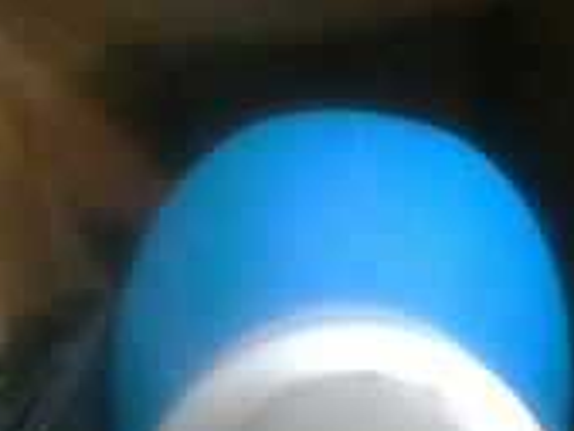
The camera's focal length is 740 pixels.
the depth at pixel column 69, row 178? It's 4.7 in away.
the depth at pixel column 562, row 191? It's 6.0 in away.
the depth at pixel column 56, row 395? It's 2.7 in away.
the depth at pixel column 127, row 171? It's 6.0 in away.
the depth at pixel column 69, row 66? It's 4.9 in away.
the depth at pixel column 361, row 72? It's 9.2 in away.
